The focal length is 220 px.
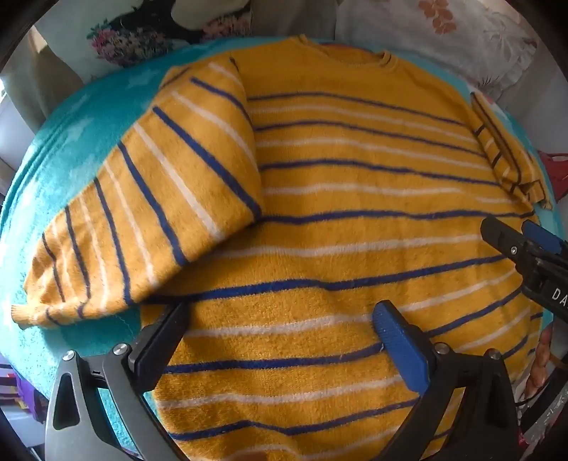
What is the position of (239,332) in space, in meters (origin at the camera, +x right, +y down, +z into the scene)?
(-0.021, 0.046, 0.098)

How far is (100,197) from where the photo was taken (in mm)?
121

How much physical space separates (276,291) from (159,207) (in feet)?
0.247

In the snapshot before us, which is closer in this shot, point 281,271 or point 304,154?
point 281,271

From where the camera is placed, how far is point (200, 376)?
0.303 feet

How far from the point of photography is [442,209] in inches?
4.84

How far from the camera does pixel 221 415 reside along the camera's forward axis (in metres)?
0.085

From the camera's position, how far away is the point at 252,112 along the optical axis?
0.472 ft

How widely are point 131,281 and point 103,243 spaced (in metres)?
0.045

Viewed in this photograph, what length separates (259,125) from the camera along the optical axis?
139 millimetres

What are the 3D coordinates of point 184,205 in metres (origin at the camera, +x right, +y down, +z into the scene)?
(-0.048, -0.016, 0.099)

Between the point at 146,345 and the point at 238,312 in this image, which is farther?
the point at 238,312

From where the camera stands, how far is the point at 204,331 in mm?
98

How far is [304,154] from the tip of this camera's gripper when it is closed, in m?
0.089

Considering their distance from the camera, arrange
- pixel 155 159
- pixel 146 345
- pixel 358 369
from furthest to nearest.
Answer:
pixel 155 159 > pixel 358 369 > pixel 146 345

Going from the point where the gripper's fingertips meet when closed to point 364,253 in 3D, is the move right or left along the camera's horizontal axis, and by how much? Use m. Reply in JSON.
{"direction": "right", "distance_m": 0.045}

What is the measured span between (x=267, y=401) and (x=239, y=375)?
21 millimetres

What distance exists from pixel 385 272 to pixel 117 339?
170 mm

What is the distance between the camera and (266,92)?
153mm

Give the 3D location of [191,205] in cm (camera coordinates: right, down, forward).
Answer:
(-4.3, -1.6, 9.8)

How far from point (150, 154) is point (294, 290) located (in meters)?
0.122

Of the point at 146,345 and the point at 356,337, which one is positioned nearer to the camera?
the point at 146,345

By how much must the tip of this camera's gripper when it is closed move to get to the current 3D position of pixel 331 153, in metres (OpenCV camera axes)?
(0.032, -0.089, 0.000)

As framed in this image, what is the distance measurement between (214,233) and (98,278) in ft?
0.290

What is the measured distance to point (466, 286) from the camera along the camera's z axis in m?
0.105

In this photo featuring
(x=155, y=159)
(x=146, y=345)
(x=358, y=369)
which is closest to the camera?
(x=146, y=345)

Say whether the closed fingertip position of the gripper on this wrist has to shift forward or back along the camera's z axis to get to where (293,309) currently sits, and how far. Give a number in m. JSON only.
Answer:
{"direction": "back", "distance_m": 0.031}
